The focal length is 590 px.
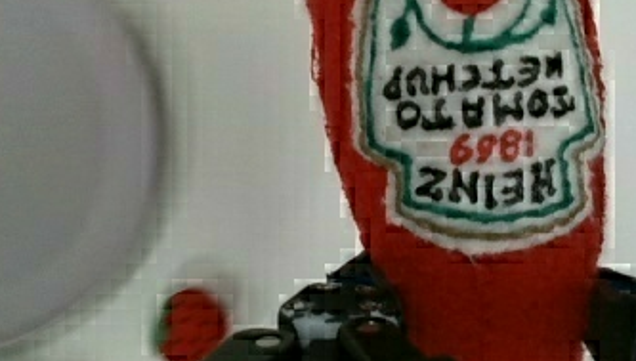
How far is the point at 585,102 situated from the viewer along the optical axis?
13.2 cm

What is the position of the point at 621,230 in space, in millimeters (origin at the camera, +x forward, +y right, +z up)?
(305, 161, -26)

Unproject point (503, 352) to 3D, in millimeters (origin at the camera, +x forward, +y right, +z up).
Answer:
(140, 44, -41)

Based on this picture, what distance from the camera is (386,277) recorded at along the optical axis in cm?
14.0

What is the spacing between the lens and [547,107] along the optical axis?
5.21 inches

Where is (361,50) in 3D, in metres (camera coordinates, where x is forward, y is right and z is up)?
(0.132, 0.010, 0.029)

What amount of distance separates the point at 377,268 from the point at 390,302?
17 millimetres

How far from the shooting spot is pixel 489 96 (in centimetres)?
13.2

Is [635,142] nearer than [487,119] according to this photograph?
No

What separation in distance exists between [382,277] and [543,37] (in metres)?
0.067

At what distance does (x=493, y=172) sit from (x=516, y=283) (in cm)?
2.7

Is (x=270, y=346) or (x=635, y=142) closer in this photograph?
(x=270, y=346)

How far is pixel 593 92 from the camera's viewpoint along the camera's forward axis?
0.132 meters

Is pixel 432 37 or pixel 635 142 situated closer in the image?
pixel 432 37

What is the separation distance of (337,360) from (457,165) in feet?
0.174

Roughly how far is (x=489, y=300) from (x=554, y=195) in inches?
1.15

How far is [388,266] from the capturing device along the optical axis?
141 mm

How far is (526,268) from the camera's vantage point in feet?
0.451

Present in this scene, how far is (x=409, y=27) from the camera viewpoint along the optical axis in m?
0.131

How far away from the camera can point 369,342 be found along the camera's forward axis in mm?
105

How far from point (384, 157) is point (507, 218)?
3.2 cm
